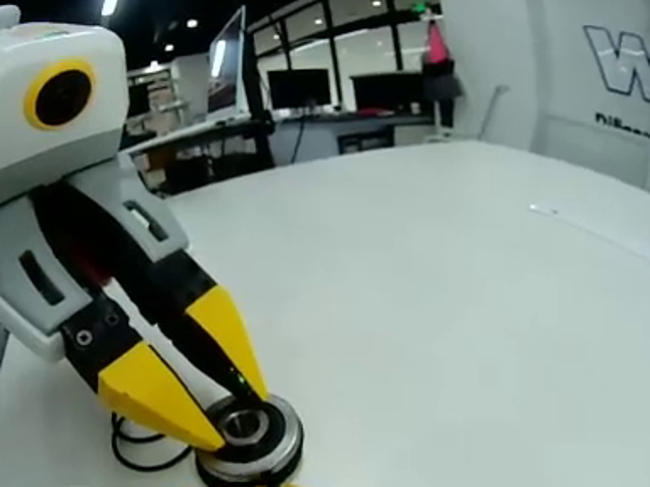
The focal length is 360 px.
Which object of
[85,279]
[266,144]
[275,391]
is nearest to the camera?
[85,279]

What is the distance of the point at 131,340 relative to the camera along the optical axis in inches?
3.99

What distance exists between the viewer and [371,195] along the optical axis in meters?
0.451

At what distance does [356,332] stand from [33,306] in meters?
0.162

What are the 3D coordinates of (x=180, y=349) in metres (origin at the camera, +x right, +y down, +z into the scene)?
(-0.060, 0.043, 0.134)

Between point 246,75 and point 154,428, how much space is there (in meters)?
0.657

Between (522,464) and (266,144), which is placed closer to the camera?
(522,464)

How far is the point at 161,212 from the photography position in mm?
142

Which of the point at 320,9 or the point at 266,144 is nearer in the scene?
the point at 266,144

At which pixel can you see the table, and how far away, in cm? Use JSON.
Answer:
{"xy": [540, 355], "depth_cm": 16.9}

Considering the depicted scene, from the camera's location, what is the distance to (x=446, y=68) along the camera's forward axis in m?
1.970

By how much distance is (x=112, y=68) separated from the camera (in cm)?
10.0

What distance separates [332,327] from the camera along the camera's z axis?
0.203 metres

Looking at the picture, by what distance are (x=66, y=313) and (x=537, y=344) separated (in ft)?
0.754

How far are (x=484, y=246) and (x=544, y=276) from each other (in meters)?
0.066

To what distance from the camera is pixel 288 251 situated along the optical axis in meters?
0.305

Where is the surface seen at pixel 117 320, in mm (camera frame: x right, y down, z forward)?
(-69, 24, 103)

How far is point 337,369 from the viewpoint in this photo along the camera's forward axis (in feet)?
0.558
